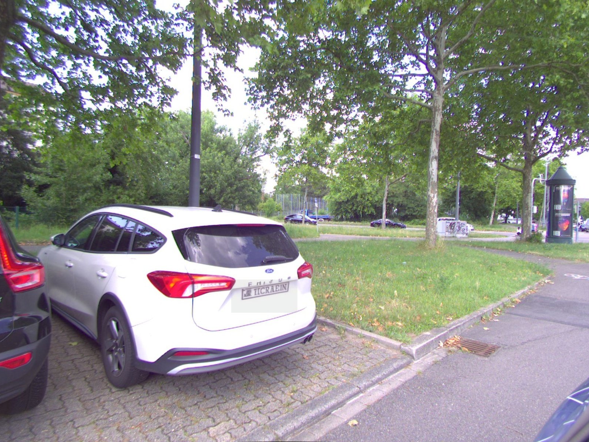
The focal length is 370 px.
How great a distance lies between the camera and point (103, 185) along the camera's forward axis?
19.5 metres

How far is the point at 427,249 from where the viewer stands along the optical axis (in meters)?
12.8

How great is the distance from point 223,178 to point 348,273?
1833cm

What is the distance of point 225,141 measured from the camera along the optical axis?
2727cm

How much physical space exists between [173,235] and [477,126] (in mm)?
24341

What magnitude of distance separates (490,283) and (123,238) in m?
6.77

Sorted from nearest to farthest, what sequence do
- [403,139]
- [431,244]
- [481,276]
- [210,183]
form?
[481,276], [431,244], [403,139], [210,183]

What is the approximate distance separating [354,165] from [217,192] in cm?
1561

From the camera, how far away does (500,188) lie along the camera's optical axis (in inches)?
2227

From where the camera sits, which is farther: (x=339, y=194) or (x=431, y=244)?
(x=339, y=194)

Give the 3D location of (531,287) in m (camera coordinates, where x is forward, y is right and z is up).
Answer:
(7.89, 5.02, -1.35)

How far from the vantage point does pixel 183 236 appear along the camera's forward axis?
2.85 metres

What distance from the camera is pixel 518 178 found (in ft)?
187

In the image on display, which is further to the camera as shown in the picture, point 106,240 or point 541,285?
point 541,285

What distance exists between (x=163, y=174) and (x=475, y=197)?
185 feet

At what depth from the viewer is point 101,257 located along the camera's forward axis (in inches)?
138

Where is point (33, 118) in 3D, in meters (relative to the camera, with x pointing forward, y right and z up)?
(12.17, -8.88, 3.36)

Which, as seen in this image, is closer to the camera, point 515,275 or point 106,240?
point 106,240

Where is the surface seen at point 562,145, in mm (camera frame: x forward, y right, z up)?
(22574, 16240, 4429)

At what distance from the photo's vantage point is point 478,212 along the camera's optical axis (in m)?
72.8

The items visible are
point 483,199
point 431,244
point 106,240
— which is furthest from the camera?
point 483,199

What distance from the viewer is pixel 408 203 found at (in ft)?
208

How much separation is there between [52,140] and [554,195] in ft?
97.4
